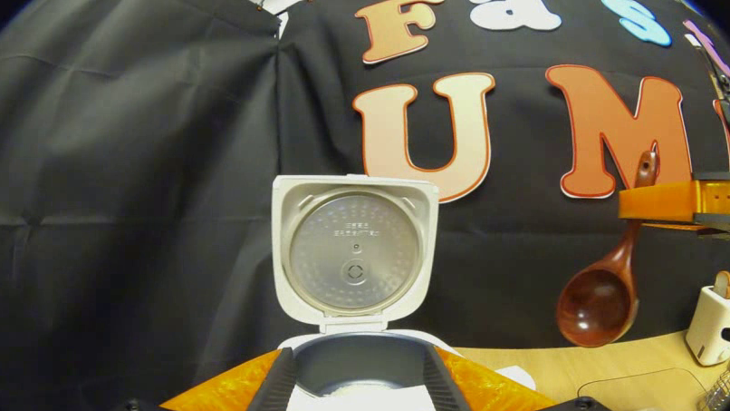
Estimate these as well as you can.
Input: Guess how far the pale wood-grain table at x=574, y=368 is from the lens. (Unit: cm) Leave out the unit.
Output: 39.1
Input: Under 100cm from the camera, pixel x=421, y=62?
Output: yes
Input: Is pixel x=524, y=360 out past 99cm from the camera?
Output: no
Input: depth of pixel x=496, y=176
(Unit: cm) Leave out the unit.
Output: 51.9
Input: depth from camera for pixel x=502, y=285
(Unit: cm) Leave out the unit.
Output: 53.3
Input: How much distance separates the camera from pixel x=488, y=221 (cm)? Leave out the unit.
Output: 53.3
